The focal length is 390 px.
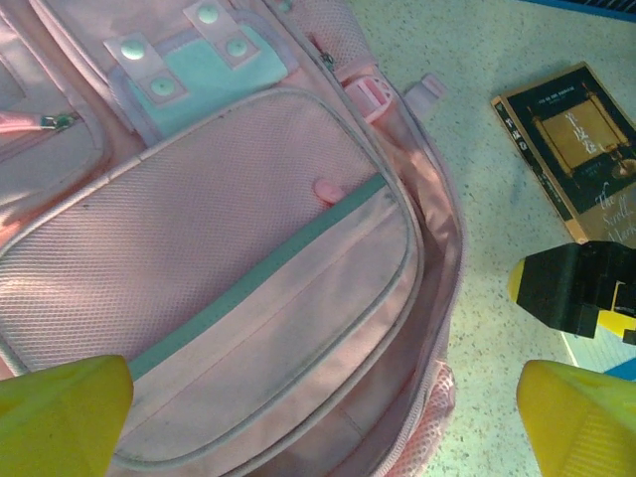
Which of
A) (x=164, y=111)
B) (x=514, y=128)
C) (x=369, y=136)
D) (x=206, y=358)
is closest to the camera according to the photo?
(x=206, y=358)

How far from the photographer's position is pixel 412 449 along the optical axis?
0.223 meters

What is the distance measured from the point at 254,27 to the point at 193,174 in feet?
0.448

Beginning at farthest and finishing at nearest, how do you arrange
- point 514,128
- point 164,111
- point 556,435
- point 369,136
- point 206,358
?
point 514,128
point 369,136
point 164,111
point 206,358
point 556,435

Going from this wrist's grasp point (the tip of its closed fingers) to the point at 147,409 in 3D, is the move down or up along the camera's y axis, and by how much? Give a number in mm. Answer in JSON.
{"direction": "down", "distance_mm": 47}

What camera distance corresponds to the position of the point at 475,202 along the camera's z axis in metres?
0.365

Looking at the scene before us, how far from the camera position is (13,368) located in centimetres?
17.5

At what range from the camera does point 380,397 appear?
22.4 cm

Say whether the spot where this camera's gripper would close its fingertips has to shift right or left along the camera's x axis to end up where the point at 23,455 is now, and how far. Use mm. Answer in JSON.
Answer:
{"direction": "left", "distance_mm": 50}

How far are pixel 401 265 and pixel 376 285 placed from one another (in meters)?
0.020

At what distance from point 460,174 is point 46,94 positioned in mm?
331

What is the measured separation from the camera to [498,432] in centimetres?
30.4

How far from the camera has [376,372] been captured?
0.231 meters

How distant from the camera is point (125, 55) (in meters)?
0.248

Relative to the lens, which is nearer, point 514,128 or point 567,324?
point 567,324

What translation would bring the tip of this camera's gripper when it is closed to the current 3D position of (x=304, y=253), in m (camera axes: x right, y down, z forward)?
(-0.009, -0.025, 0.125)

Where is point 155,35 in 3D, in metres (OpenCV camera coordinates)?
(-0.112, -0.140, 0.265)

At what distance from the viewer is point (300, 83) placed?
0.278m

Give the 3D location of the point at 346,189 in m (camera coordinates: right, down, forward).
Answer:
(0.018, -0.030, 0.242)

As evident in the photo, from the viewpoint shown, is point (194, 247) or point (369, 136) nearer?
point (194, 247)

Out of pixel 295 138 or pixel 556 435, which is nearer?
pixel 556 435

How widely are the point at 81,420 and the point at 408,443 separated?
198mm

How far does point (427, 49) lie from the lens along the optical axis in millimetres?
406

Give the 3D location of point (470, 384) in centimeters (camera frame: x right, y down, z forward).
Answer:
(12.3, 11.8, 31.0)

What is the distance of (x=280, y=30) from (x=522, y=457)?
0.384 metres

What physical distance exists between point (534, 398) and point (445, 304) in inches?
6.05

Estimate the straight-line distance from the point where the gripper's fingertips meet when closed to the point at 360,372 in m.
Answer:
0.137
